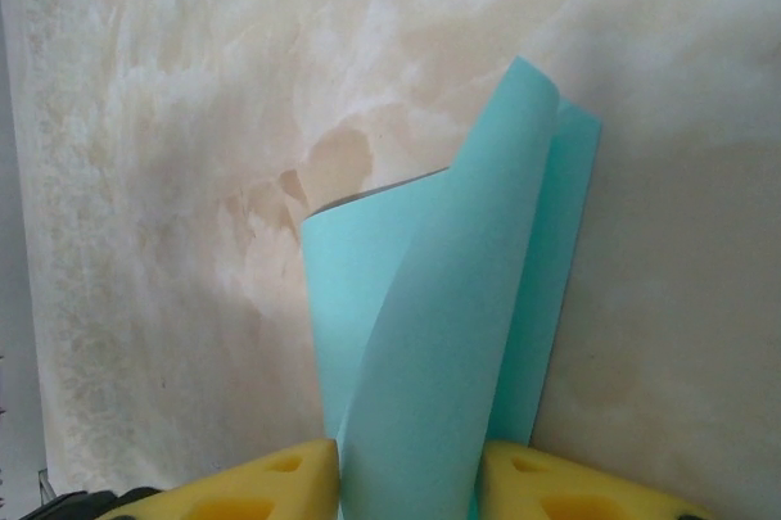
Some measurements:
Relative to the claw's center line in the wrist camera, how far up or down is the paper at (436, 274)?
39 millimeters up

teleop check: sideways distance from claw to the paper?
4 millimeters to the right

